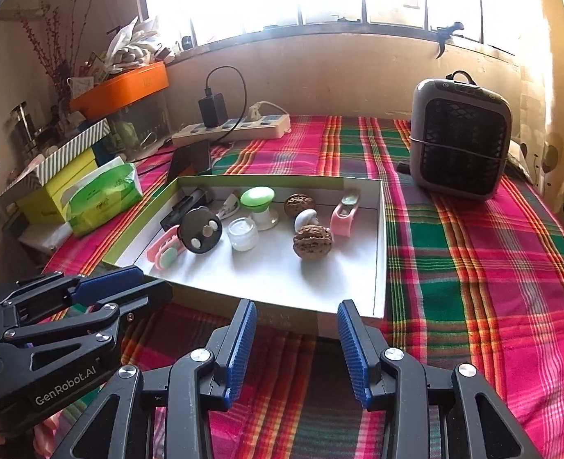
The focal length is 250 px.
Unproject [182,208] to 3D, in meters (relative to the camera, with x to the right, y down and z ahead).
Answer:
(-0.110, -0.024, 0.263)

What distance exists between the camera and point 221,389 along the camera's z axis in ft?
0.214

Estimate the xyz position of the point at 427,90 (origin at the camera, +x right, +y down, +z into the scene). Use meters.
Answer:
(0.145, -0.144, 0.197)

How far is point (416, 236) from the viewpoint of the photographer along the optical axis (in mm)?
212

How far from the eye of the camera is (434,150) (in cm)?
22.4

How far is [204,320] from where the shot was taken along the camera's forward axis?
179mm

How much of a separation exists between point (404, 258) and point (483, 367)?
11.4 cm

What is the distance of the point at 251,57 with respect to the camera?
1.624ft

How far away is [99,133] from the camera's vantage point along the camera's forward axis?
410mm

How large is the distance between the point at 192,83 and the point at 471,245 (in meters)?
0.686

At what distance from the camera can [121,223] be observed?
309 millimetres

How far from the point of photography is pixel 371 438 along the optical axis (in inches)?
3.92

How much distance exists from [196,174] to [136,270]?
0.736ft

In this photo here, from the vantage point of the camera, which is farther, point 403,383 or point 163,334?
point 163,334

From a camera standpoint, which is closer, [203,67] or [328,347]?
[328,347]

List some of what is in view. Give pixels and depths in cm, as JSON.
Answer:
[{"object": "red-green-pink plaid tablecloth", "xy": [480, 255], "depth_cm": 18.0}]

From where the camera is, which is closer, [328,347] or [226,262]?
[328,347]

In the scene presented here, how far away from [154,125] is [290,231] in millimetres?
555
